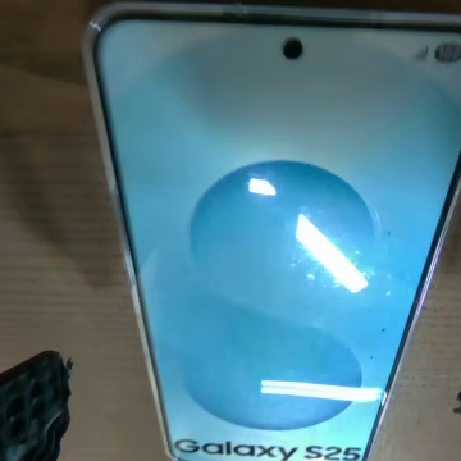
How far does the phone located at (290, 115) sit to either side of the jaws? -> Right: 0.2 inches.
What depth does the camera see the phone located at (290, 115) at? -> About 3.1 inches.
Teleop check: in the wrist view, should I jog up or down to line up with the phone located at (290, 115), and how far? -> Up: 2.2 inches.
